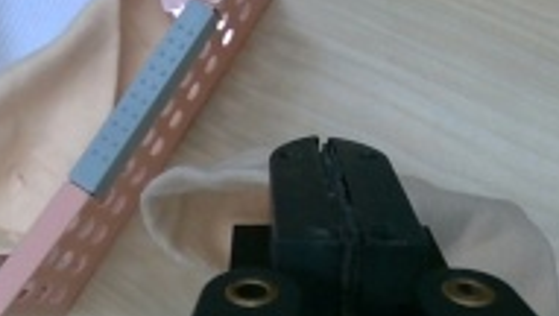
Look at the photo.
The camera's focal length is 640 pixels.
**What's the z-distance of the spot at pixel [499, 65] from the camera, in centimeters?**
Around 29.8 cm.

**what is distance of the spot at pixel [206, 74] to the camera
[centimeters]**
It's roughly 28.9 cm from the lens.

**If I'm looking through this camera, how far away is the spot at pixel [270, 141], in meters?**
Maybe 0.299 m.

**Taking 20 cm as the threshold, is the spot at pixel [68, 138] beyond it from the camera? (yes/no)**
yes

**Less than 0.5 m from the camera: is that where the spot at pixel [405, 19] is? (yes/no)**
yes

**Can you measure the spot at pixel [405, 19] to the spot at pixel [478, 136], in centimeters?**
About 6.8 cm.

